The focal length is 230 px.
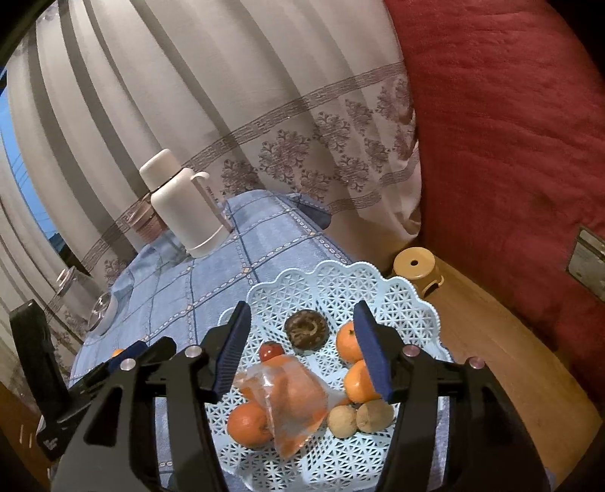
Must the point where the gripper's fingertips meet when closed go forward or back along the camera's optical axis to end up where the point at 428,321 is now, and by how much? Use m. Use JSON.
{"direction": "forward", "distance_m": 0.022}

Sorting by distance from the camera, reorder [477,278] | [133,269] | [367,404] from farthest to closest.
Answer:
1. [477,278]
2. [133,269]
3. [367,404]

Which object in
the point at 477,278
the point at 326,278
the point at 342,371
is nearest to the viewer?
the point at 342,371

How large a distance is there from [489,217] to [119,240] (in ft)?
4.275

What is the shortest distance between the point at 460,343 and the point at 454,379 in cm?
92.0

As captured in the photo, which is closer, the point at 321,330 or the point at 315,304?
the point at 321,330

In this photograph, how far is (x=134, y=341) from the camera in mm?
360

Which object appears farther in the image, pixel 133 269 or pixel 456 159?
pixel 456 159

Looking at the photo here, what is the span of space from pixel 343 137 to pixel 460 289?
820 mm

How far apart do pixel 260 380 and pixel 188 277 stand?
1.130ft

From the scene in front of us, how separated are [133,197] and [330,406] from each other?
0.736 meters

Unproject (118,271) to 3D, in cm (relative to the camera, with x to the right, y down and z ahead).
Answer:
(-63.5, 8.4, 62.9)

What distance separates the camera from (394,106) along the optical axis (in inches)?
28.14

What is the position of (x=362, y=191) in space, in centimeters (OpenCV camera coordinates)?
(22.3, -20.2, 79.5)

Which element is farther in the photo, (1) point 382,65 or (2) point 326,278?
(1) point 382,65

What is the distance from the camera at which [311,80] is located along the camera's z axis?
1.915 ft

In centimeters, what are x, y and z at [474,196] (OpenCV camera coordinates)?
(64.9, -19.0, 66.8)

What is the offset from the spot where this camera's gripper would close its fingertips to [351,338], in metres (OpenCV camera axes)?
(0.043, 0.040, 0.052)

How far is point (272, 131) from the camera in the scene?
59.2cm

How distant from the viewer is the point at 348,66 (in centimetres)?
59.4

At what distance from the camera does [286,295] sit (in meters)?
0.246

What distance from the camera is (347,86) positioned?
626mm

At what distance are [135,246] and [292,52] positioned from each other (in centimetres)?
76.5

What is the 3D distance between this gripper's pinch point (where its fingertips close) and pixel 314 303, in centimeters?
11.6

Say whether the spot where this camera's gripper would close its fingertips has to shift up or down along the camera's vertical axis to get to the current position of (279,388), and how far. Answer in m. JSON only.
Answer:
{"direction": "down", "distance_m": 0.066}

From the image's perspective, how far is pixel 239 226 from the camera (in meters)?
0.505

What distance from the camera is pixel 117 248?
62.1 cm
